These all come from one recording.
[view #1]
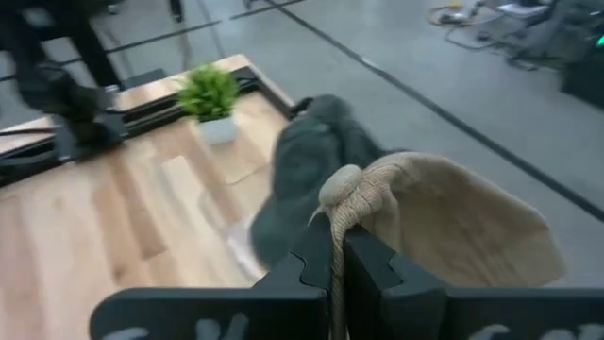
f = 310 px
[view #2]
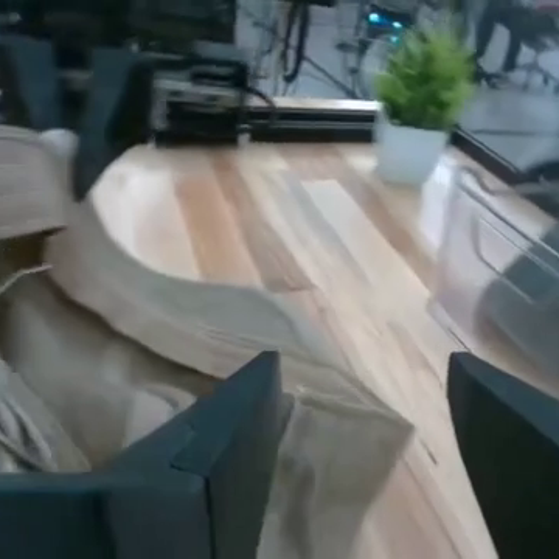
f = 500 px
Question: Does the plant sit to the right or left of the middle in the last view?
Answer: right

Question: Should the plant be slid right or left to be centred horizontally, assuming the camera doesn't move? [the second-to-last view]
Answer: right

